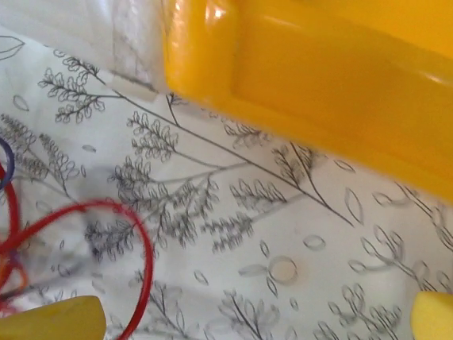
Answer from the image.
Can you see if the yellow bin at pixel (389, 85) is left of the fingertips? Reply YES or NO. NO
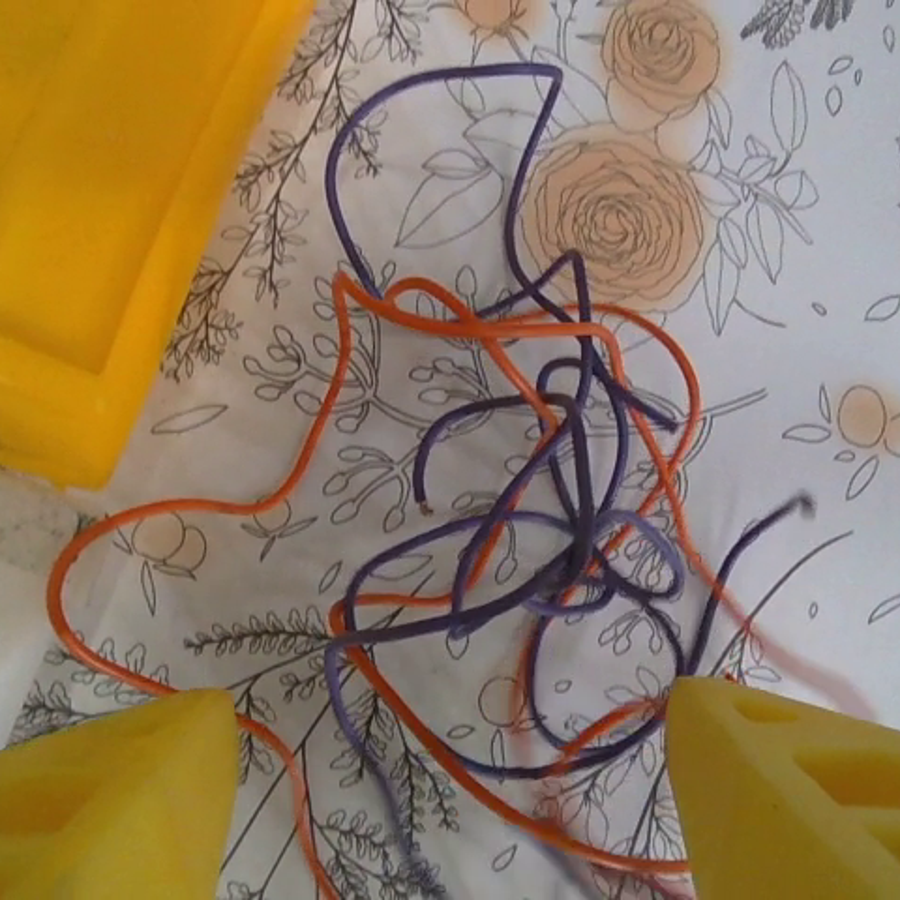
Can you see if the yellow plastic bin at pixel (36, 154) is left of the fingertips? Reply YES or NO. YES
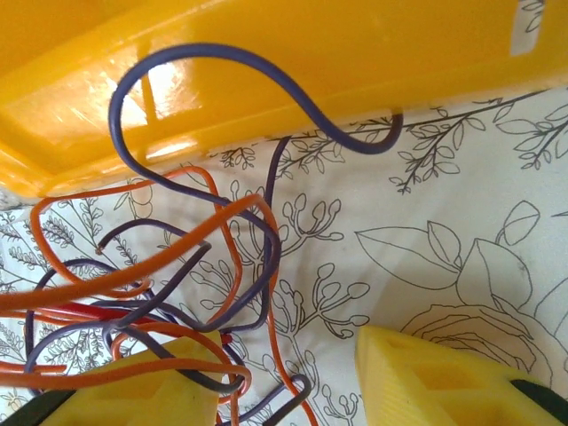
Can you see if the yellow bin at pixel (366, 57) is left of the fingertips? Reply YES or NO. NO
